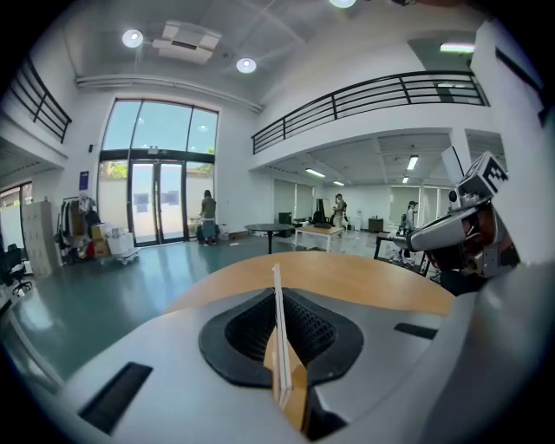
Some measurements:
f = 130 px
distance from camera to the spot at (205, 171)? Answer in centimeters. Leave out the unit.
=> 363
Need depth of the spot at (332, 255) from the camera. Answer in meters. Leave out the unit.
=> 0.70
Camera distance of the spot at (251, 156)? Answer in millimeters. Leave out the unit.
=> 4220
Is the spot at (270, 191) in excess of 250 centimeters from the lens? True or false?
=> true
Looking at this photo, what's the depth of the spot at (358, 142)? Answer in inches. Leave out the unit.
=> 93
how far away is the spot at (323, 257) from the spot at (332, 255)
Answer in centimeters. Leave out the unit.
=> 7
